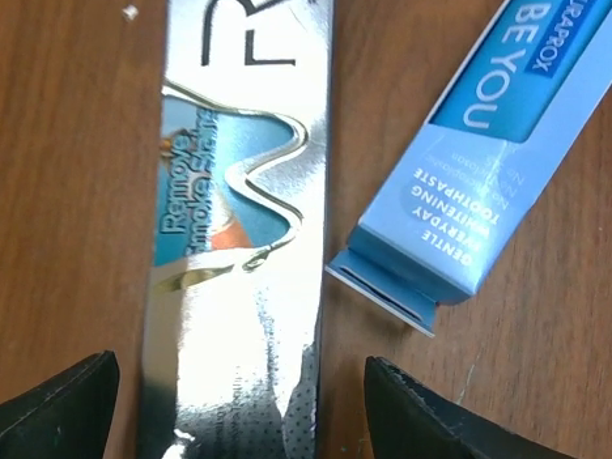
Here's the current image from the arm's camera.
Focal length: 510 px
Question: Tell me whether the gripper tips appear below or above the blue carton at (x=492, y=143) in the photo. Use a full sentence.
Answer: In the photo, the gripper tips are below the blue carton at (x=492, y=143).

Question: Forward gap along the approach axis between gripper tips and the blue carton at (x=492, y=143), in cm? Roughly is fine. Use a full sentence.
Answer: The blue carton at (x=492, y=143) lies ahead of the gripper tips, along the gripper axis, by 4 centimetres.

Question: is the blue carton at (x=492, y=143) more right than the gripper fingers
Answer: yes

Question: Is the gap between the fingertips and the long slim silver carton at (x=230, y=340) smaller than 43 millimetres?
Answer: yes

